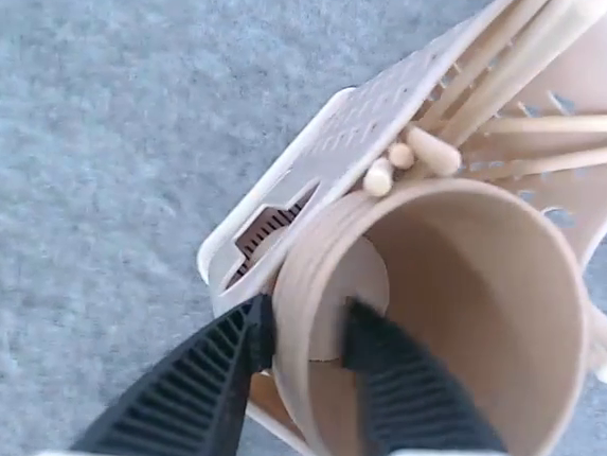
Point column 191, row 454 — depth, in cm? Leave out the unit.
8.2
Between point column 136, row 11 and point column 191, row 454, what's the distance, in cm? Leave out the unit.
23.8
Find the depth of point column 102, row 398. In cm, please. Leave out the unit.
26.6
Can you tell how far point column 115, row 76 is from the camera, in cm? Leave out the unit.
25.3
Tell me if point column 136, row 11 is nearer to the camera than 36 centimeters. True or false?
true
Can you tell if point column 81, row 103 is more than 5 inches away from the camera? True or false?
true
